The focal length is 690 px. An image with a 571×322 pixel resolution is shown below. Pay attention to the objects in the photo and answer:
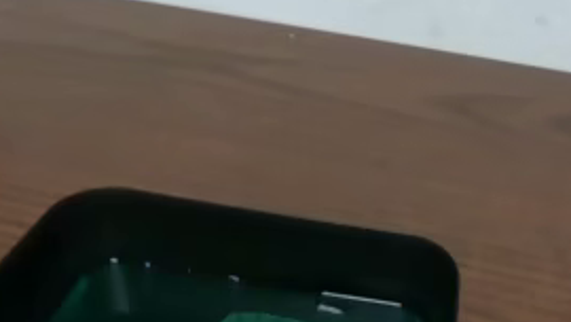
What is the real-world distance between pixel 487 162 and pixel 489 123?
0.053m

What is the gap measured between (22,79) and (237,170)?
0.663 ft

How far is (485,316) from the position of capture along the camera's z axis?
33.2 centimetres

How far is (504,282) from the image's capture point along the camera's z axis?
1.150ft

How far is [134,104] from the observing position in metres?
0.514

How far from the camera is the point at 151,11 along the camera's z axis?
66.3 centimetres

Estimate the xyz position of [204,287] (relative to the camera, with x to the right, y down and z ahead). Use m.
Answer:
(-0.038, 0.062, 0.352)

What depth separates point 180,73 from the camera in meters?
0.557

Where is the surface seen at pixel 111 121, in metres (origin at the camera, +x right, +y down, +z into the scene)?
(-0.116, -0.027, 0.494)

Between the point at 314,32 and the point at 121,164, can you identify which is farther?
the point at 314,32

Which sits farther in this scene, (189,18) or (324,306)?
(189,18)

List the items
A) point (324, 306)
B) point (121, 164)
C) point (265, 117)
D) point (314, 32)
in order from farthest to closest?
point (314, 32), point (265, 117), point (121, 164), point (324, 306)

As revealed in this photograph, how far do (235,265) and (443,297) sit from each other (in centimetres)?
10.5

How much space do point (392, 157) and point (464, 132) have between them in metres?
0.067

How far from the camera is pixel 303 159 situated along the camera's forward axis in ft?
1.484

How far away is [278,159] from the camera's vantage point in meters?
0.453

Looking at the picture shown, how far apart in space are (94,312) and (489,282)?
0.195 metres

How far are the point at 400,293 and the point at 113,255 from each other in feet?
0.479

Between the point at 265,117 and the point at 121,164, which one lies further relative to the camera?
the point at 265,117

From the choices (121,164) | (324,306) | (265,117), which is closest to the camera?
(324,306)

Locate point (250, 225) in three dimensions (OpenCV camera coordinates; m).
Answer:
(-0.015, 0.031, 0.343)

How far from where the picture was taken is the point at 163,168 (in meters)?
0.446

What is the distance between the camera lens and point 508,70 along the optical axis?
57.5 cm
